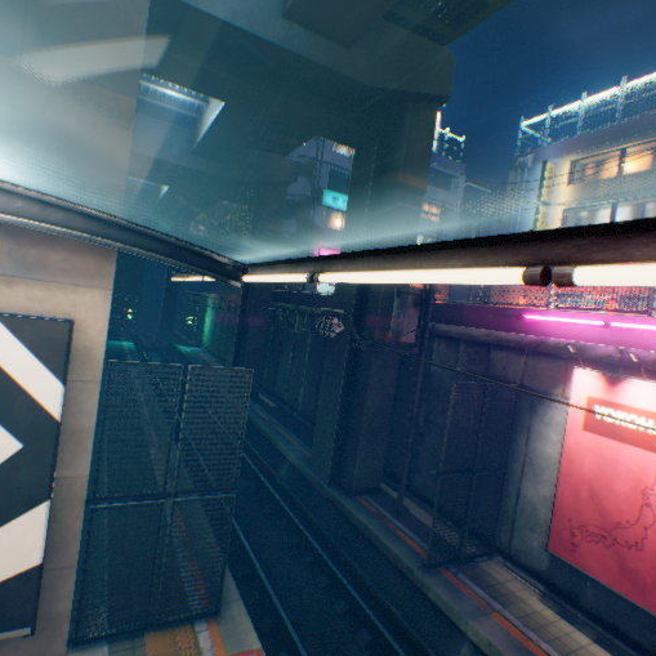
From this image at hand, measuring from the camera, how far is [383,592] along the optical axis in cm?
1120

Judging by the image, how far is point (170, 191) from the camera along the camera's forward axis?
32525 millimetres

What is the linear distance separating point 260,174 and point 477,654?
24.0m

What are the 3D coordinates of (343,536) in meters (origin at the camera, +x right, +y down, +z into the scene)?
(0.48, 6.64, 13.29)

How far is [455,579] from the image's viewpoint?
1048 cm

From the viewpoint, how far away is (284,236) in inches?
1274

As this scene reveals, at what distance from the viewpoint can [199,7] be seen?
9.93m

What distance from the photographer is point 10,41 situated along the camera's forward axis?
18.3 feet

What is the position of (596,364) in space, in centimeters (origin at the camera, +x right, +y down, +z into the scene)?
(638, 85, 994)

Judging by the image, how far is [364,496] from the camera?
47.2 feet

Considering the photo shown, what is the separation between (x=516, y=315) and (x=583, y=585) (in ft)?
22.6

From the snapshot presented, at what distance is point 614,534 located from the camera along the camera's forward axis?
28.6ft

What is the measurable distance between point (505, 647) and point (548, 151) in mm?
27639

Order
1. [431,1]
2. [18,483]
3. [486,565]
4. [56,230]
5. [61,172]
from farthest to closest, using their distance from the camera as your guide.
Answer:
[431,1] > [486,565] > [61,172] > [18,483] > [56,230]

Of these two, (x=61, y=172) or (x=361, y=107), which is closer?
(x=61, y=172)

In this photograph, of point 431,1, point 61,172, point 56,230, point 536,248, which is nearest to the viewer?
point 536,248

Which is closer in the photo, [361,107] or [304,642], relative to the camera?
[304,642]

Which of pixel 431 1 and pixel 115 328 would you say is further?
pixel 115 328

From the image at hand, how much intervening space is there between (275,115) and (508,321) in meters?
10.1

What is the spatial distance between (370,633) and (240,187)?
77.5 ft

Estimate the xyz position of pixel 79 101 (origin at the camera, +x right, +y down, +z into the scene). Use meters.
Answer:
(-3.70, -3.38, 6.01)

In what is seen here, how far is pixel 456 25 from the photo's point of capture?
42.1ft

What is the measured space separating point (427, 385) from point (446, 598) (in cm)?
670
